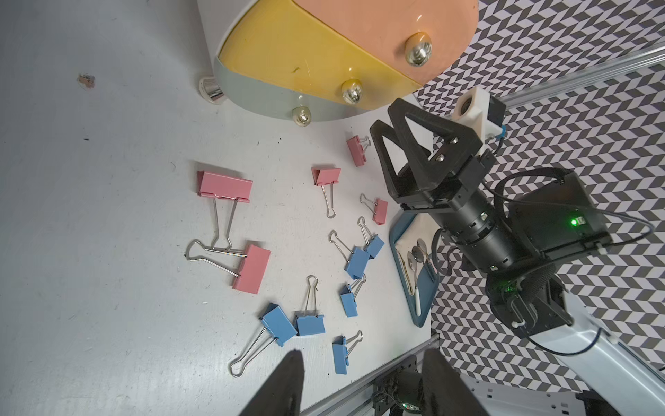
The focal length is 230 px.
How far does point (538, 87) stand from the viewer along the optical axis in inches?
27.90

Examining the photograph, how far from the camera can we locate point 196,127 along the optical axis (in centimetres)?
25.4

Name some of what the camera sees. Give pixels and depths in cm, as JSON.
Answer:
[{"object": "blue tray", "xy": [413, 259], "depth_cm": 65.5}]

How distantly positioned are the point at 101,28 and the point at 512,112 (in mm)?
952

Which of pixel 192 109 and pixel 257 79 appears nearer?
pixel 257 79

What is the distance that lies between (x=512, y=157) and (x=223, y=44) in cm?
84.5

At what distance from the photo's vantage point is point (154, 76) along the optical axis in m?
0.227

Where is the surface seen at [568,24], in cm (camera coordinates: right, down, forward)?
(51.0, -43.1, 54.4)

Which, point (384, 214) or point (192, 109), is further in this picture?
point (384, 214)

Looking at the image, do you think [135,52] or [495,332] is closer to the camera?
[135,52]

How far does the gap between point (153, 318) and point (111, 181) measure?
0.120 metres

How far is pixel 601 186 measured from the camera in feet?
2.020

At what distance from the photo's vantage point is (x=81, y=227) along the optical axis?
185 mm

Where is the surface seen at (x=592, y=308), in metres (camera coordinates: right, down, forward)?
(0.615, 0.207, 0.587)

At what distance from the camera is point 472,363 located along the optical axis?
749mm

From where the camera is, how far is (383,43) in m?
0.191

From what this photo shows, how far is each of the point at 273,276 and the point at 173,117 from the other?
0.672 feet

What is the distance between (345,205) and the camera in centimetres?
45.3
